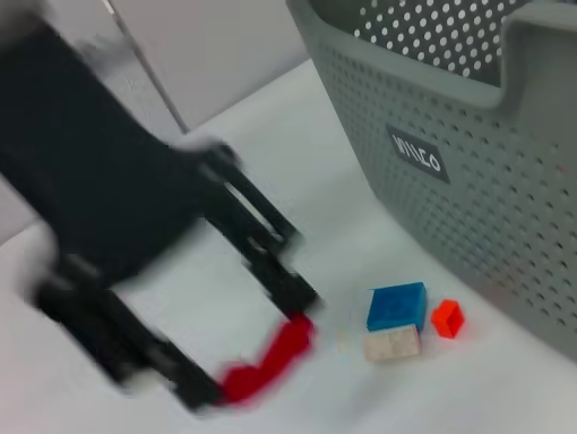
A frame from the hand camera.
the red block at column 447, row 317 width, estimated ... 1.8 cm.
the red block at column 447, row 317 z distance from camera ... 37.7 cm.
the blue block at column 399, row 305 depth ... 40.6 cm.
